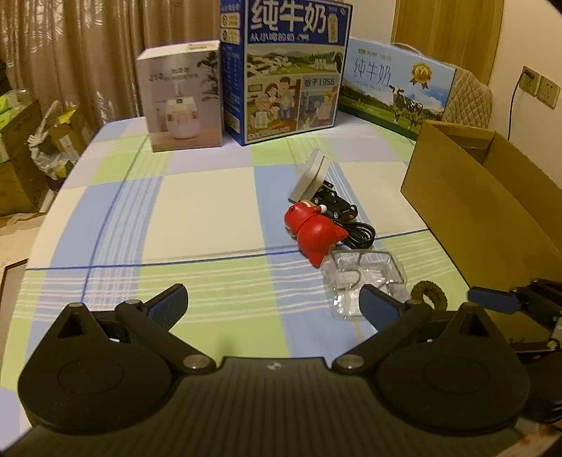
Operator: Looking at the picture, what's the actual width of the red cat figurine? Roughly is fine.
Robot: Around 0.04 m across.
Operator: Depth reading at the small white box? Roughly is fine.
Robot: It's about 0.35 m away.
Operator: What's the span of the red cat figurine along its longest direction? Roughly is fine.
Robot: Around 0.06 m, longest side.
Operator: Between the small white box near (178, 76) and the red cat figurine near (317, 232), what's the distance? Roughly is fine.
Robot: roughly 0.32 m
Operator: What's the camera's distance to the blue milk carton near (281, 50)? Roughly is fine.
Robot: It's roughly 0.37 m from the lens.
